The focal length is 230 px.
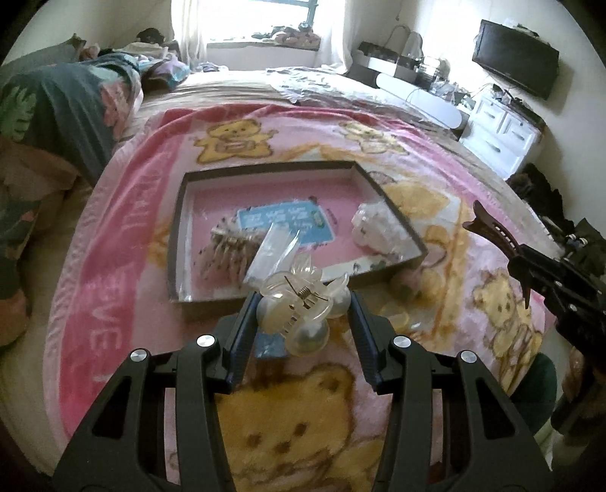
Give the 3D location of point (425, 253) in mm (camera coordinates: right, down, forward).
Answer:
(155, 14, 267)

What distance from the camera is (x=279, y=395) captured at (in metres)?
0.17

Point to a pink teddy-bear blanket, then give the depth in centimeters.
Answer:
(125,265), 24.1 centimeters

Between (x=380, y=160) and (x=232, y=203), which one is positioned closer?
(x=232, y=203)

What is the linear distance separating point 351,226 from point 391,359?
0.27 m

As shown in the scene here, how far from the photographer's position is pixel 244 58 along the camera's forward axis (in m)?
1.97

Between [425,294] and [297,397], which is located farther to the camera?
[425,294]

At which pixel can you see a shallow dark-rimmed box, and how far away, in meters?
(175, 235), 0.250 meters

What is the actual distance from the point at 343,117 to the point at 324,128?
140 mm

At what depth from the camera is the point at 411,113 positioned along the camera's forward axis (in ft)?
3.13

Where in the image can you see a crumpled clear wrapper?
[373,226]

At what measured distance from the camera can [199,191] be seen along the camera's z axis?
0.34 meters

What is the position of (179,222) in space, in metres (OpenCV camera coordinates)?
(-0.158, -0.025, 0.268)

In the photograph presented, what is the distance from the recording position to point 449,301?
0.27 m

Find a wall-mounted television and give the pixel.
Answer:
(515,58)

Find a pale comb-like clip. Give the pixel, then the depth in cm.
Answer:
[293,301], 9.9 cm

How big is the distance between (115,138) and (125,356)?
16.73 inches

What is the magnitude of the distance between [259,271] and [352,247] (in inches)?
5.26

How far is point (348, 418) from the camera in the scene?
0.16 meters

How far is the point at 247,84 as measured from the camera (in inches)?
36.43

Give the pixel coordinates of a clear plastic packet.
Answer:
[274, 246]

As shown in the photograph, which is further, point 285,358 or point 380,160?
point 380,160

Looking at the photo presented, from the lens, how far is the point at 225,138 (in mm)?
480
